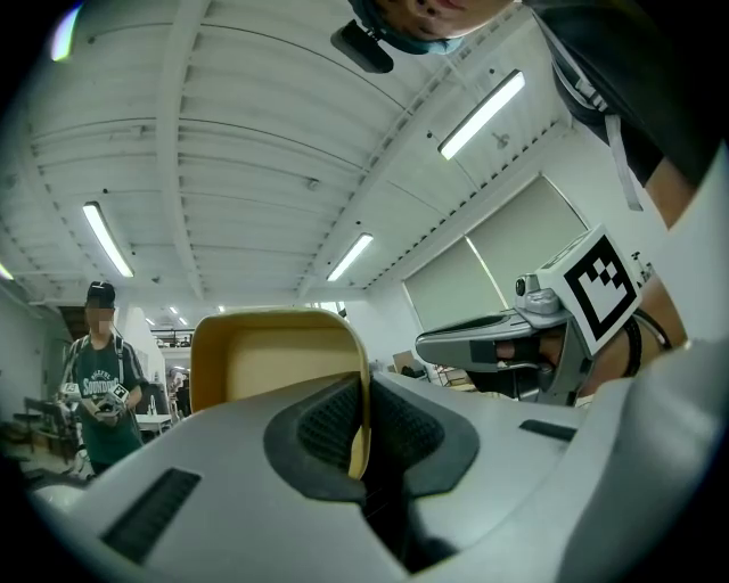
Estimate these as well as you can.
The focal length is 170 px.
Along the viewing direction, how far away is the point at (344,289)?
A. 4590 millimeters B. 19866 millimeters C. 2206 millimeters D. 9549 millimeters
A
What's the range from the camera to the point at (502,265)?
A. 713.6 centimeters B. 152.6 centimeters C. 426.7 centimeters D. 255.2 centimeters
D
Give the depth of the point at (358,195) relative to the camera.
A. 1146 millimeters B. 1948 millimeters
B
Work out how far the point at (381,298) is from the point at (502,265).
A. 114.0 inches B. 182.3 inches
A
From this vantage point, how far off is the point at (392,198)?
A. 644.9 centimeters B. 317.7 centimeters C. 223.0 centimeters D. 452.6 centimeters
C
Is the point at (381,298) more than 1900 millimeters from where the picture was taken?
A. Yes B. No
A
